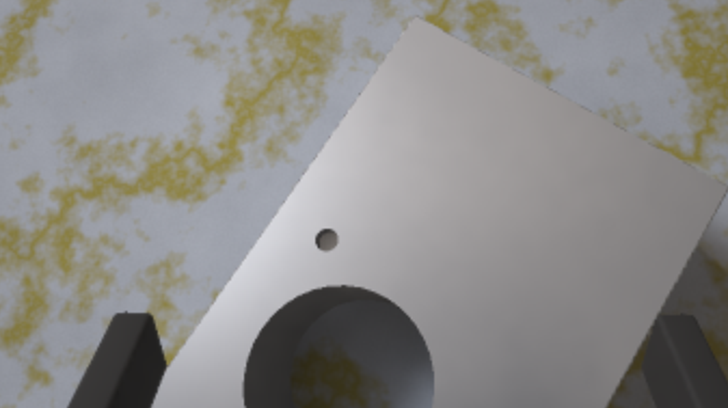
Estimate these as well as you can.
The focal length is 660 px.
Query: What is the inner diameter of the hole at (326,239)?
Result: 6 mm
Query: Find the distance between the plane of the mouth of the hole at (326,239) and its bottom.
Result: 5 mm
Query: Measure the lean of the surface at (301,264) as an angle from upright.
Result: 90°
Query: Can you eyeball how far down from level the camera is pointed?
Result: 75°
